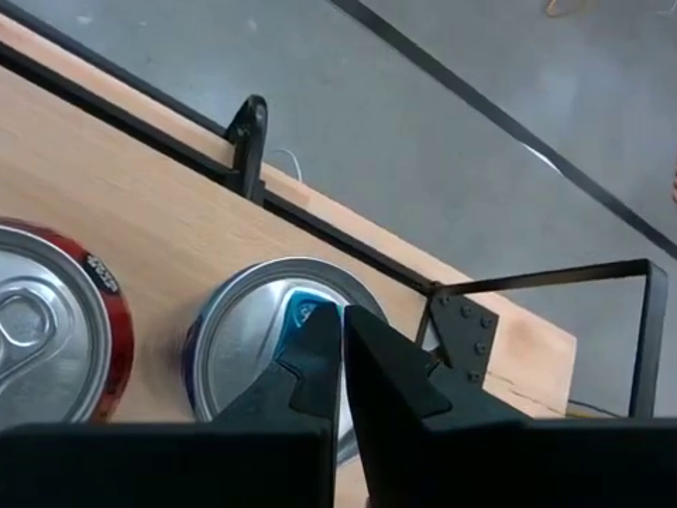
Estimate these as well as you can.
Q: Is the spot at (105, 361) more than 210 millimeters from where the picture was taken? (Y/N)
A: N
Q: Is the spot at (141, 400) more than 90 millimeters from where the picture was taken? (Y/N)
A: Y
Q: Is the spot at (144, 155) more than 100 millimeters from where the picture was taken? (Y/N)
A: Y
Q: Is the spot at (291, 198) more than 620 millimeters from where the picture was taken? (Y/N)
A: N
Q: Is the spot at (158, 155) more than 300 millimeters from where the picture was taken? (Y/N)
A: N
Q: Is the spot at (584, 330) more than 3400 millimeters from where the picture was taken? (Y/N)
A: N
